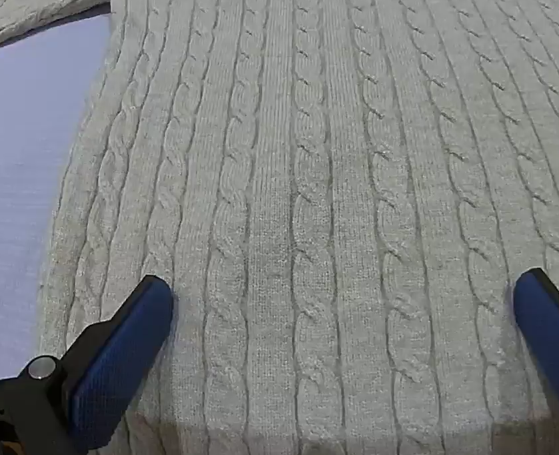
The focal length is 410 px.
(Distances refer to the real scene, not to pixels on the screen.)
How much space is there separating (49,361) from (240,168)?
0.290ft

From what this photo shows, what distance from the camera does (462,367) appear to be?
0.097m

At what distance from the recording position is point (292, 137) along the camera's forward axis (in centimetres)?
14.4

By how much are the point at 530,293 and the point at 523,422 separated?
0.035m

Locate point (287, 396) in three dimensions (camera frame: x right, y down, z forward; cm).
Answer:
(0.1, 4.4, 10.2)

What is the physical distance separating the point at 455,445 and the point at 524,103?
5.07 inches

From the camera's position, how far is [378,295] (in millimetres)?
111

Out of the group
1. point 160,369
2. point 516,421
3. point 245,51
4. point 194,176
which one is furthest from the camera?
point 245,51

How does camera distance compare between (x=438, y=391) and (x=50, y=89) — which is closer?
(x=438, y=391)

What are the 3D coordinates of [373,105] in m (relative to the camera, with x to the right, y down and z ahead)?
(0.035, -0.045, 0.147)

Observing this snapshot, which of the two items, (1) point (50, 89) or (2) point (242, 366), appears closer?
(2) point (242, 366)

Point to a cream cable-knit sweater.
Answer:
(346, 101)

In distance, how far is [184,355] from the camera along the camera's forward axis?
0.111 meters

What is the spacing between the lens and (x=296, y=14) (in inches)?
7.21

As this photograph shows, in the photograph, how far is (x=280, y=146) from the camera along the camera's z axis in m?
0.142

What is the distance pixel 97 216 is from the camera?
0.447ft

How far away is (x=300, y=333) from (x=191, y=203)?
0.056 metres

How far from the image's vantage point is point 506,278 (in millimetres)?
107
